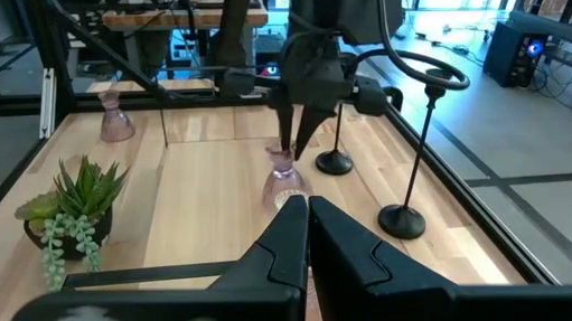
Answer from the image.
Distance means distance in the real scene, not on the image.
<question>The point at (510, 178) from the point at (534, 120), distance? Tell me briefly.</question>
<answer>It comes to 37.4 inches.</answer>
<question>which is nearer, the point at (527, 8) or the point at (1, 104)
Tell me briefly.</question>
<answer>Looks like the point at (1, 104).</answer>
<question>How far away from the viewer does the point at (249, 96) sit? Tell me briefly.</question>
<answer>It's roughly 34.1 inches from the lens.</answer>
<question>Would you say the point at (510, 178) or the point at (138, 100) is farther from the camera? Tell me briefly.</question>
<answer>It's the point at (510, 178).</answer>
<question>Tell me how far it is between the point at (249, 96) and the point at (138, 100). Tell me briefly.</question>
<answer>I get 10.2 inches.</answer>
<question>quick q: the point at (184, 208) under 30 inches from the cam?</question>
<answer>Yes</answer>
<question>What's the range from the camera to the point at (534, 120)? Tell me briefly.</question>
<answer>Close to 109.4 inches.</answer>
